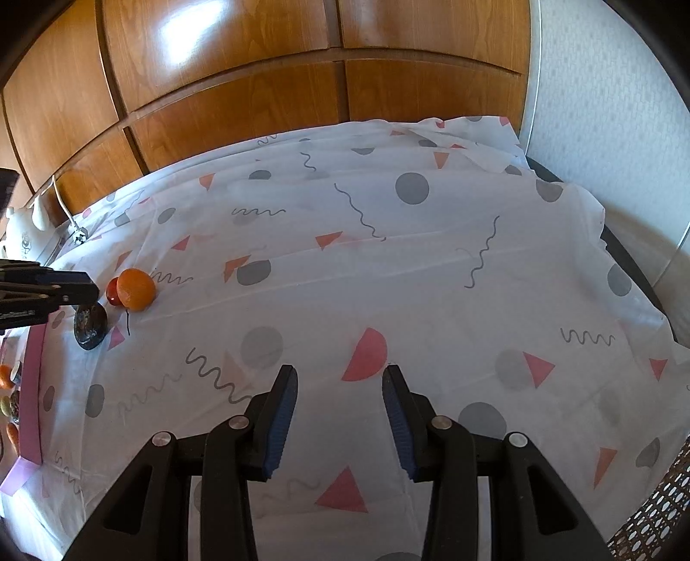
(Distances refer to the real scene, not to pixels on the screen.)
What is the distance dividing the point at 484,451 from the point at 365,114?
1.574ft

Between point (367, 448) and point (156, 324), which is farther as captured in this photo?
point (156, 324)

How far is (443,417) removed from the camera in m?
0.077

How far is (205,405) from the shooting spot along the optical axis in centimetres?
14.3

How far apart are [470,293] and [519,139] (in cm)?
51.8

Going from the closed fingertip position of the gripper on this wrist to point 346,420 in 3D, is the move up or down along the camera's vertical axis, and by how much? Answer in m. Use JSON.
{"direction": "down", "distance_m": 0.028}

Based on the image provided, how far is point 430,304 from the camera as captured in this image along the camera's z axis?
0.176 metres

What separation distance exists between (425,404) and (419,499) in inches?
2.55

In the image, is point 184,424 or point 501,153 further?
point 501,153

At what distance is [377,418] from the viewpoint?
0.133 m

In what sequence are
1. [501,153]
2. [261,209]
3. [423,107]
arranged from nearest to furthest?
[261,209] → [501,153] → [423,107]

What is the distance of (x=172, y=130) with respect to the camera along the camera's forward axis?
324 millimetres

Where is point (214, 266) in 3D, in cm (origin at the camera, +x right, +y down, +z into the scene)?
(-11.5, -3.2, 22.4)

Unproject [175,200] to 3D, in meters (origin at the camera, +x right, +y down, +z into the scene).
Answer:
(-0.227, -0.140, 0.297)

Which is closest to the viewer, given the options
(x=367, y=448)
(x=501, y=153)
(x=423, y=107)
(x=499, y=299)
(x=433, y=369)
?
(x=367, y=448)

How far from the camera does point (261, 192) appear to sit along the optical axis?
0.289m

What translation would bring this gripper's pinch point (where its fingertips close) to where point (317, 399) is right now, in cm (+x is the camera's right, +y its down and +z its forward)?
(-1.3, 1.9, 1.3)

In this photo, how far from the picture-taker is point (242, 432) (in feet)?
0.229

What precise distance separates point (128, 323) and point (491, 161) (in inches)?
18.86

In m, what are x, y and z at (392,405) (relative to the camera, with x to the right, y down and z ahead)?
(0.021, 0.040, 0.097)

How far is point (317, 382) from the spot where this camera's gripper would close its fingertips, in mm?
26

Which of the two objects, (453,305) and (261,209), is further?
(261,209)

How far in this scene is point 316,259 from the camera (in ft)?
0.697

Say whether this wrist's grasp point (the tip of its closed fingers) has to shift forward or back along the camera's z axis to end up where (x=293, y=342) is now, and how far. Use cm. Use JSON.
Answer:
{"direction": "forward", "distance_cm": 3.8}

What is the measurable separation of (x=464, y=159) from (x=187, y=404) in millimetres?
401

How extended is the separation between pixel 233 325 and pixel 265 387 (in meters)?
0.057

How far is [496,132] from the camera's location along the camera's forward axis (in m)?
0.288
